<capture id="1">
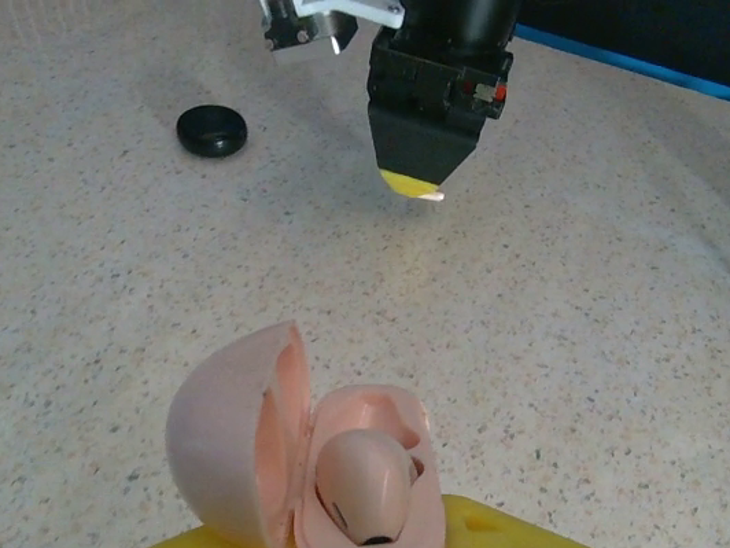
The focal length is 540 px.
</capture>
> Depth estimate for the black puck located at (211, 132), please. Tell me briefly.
Close to 366 mm.
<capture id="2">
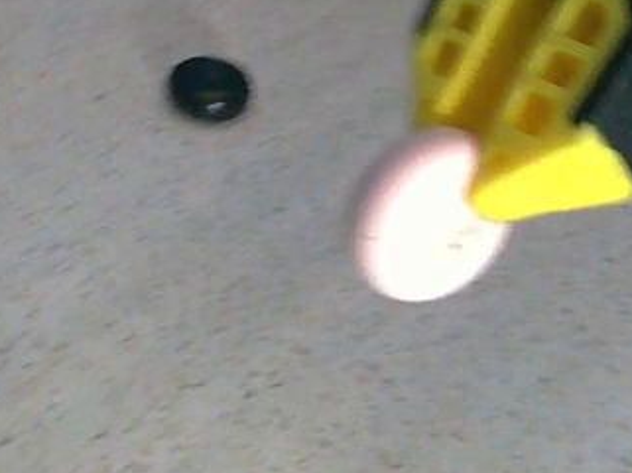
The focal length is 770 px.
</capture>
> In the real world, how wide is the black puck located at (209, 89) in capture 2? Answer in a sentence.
That'd be about 46 mm.
